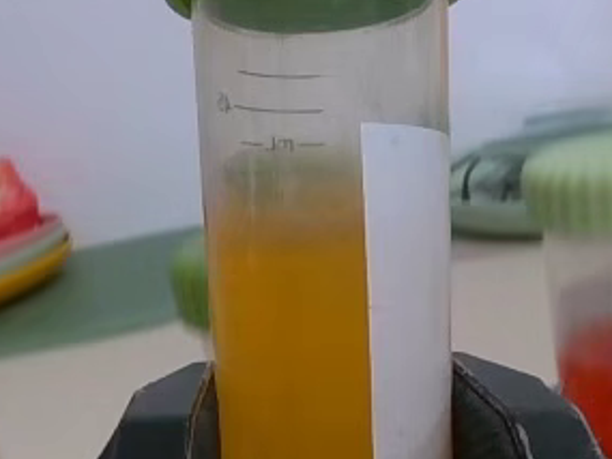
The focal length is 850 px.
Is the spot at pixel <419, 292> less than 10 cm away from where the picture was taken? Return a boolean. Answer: True
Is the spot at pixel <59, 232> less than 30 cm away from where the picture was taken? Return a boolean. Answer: False
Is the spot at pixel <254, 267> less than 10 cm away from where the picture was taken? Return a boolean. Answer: True
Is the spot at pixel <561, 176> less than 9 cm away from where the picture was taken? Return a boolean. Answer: False
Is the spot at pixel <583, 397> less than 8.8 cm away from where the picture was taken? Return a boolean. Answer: False
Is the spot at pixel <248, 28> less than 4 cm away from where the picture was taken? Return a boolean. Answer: False
